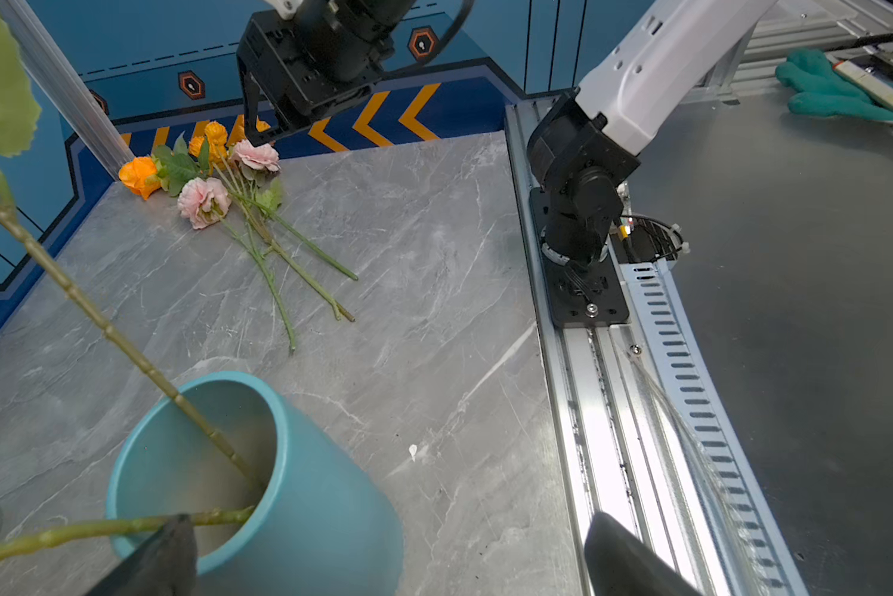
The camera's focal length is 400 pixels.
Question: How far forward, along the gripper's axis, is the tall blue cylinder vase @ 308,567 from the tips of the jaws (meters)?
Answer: Close to 0.046 meters.

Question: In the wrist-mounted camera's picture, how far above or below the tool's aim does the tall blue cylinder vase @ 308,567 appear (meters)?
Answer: Move 0.082 meters down.

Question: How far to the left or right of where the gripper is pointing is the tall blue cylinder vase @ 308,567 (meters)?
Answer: 0.034 meters to the left.

